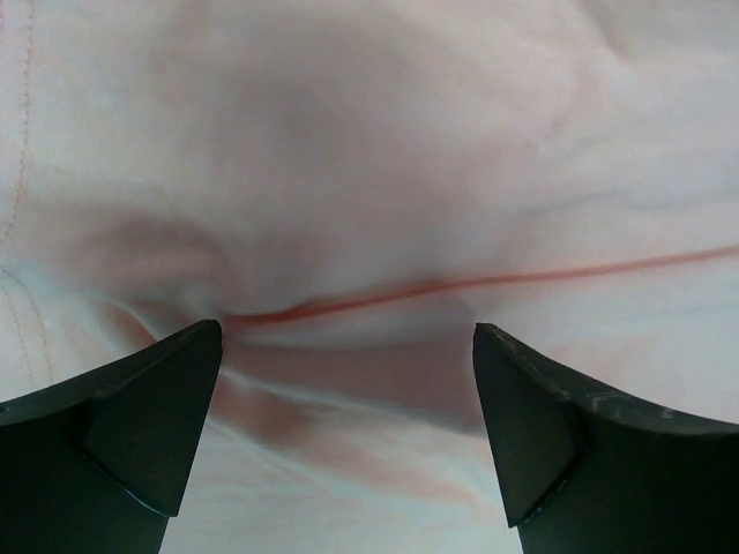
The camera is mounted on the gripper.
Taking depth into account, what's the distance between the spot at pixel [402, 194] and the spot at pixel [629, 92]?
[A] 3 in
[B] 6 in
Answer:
A
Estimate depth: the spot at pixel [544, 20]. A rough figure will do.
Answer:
5 in
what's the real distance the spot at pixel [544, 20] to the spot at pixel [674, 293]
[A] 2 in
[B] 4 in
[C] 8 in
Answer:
B
